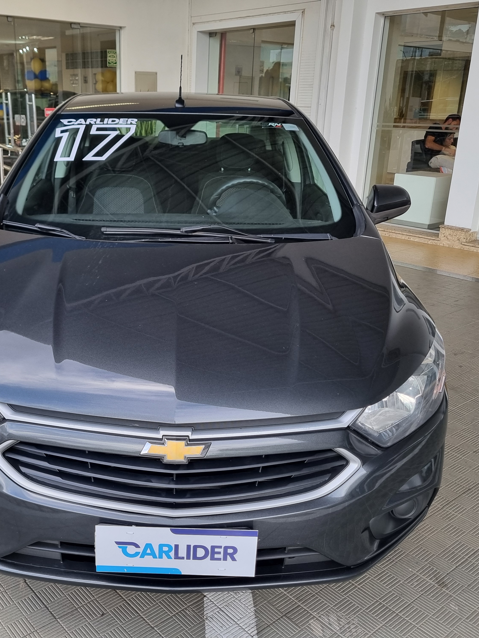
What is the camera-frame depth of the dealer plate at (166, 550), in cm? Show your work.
Opposite edges: (94, 548), (256, 553)
Physical size across the line of sight ≈ 40.4 cm
Size in the image = √((256 − 94)² + (553 − 548)²) = 162 px
Focal length ≈ 640 px
Distance from the camera = focal length × physical size ÷ size in the image = 640 × 40.4 ÷ 162 = 159.6 cm
